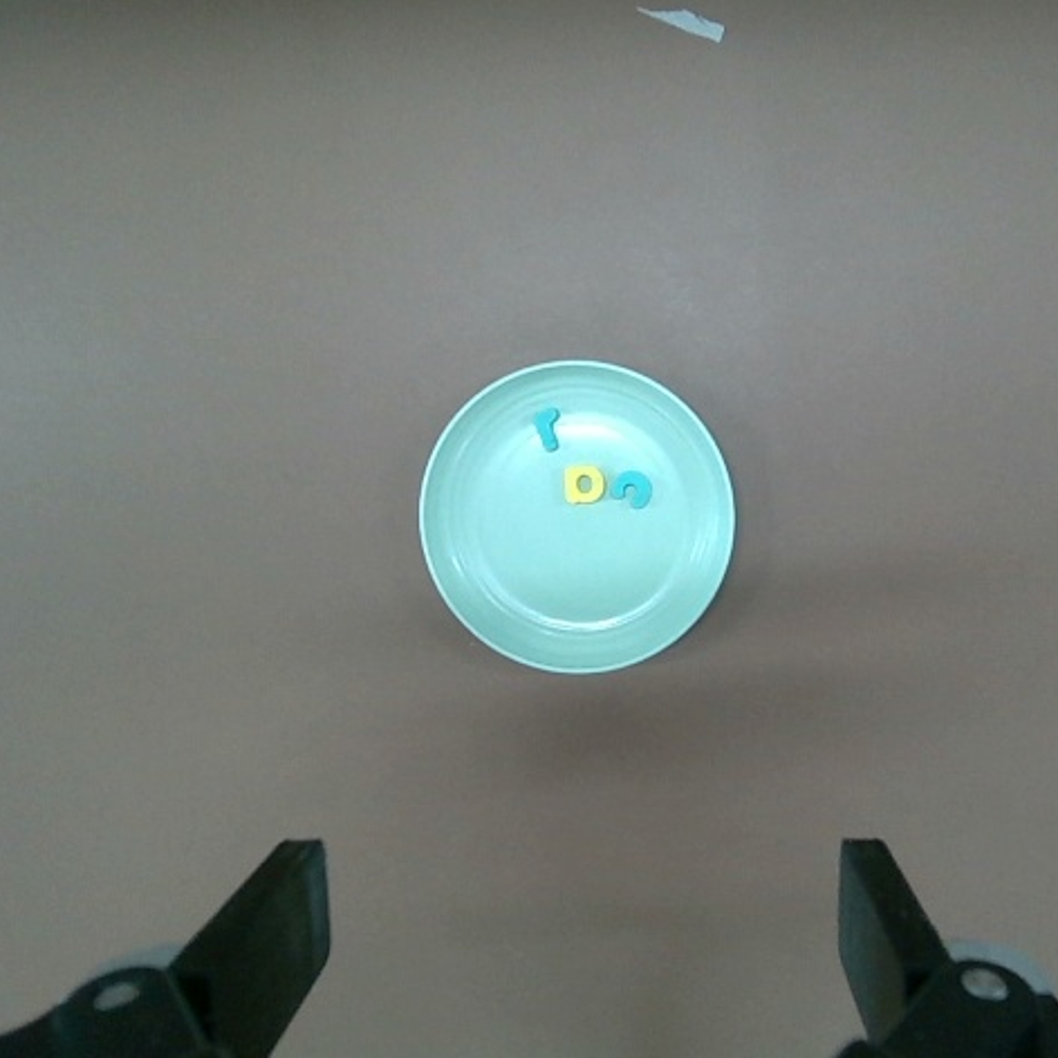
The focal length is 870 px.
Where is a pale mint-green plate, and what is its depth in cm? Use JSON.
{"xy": [577, 588], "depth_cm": 56.9}
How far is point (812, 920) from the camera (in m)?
0.600
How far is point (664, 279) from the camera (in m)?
0.551
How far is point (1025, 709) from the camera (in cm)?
57.8
